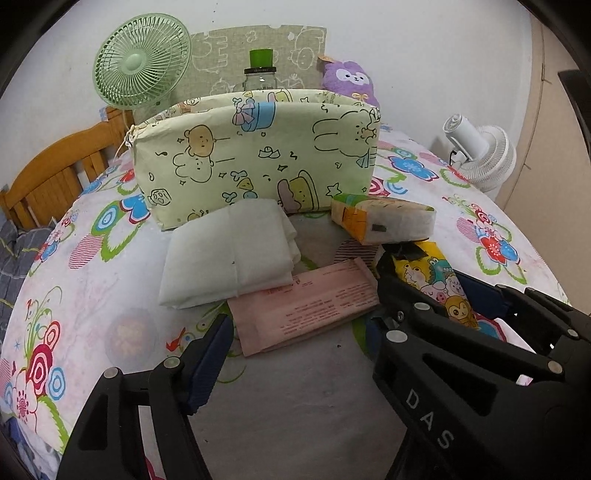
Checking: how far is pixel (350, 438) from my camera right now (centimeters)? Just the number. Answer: 8.2
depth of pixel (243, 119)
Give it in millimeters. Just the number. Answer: 125
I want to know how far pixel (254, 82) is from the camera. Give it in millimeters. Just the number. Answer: 371
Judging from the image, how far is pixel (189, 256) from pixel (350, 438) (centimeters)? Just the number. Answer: 13.6
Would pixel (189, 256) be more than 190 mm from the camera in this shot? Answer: No.
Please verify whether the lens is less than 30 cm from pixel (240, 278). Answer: Yes.
